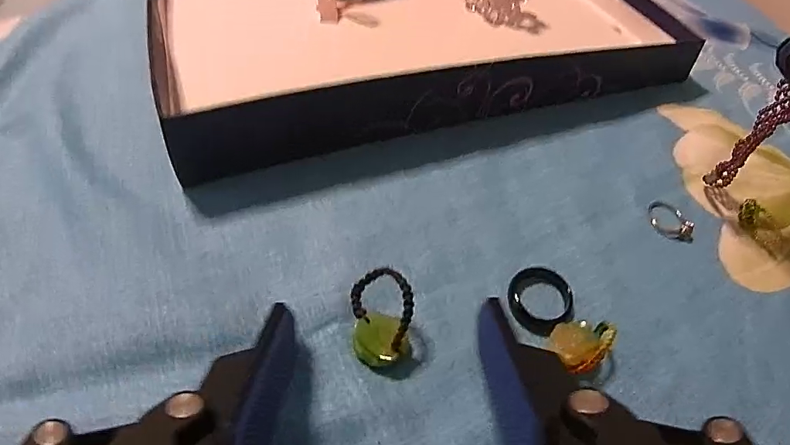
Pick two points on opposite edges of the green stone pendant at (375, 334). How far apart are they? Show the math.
Physical size ≈ 1.5 cm
Endpoints: (368, 316), (389, 365)
Size in the image = √((389 − 368)² + (365 − 316)²) = 53 px
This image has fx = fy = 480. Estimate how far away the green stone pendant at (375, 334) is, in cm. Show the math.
Distance from the camera = focal length × physical size ÷ size in the image = 480 × 1.5 ÷ 53 = 13.6 cm
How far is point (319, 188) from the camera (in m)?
0.168
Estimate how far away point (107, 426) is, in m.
0.101
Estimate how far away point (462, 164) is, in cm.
18.4
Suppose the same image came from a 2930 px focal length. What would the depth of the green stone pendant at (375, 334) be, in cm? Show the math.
Distance from the camera = focal length × physical size ÷ size in the image = 2930 × 1.5 ÷ 53 = 82.9 cm
